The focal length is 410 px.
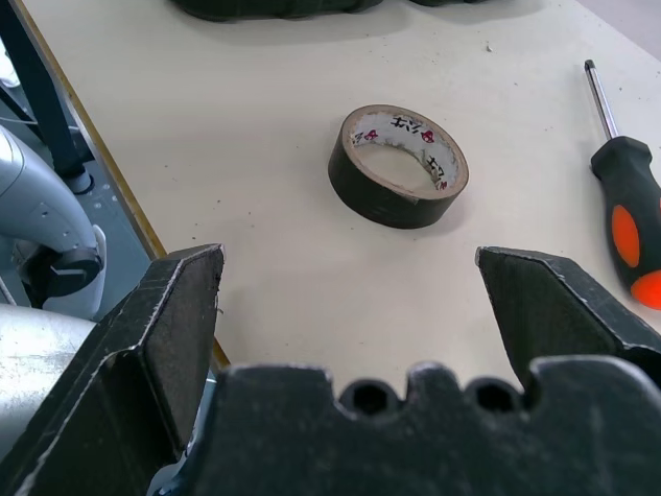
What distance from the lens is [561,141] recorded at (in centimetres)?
21.8

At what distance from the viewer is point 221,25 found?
19.2cm

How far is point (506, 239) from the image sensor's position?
0.17m

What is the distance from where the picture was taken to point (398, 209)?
146mm

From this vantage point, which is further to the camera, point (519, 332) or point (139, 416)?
point (519, 332)

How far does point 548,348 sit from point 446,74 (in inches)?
7.38

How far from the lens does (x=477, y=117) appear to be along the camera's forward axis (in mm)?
210

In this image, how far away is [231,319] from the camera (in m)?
0.12

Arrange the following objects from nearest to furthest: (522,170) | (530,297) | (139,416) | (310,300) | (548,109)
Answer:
(139,416)
(530,297)
(310,300)
(522,170)
(548,109)

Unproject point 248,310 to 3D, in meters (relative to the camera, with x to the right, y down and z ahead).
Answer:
(-0.024, 0.018, 0.122)

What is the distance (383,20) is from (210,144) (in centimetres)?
14.6

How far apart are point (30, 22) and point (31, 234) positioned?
0.34 meters

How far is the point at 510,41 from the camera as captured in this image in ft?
0.87

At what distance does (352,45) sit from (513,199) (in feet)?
0.37

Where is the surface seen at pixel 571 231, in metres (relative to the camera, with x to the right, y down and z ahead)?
(0.106, -0.007, 0.181)

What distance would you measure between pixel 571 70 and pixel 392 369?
24.9cm

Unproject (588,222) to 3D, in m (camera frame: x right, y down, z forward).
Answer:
(0.117, -0.011, 0.187)

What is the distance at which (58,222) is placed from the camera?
1.488 ft

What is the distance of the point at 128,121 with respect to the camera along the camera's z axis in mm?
152

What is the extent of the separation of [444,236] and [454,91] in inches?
3.95

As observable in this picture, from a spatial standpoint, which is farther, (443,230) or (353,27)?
(353,27)

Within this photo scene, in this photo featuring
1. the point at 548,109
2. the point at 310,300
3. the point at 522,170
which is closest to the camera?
the point at 310,300

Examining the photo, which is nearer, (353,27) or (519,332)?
(519,332)
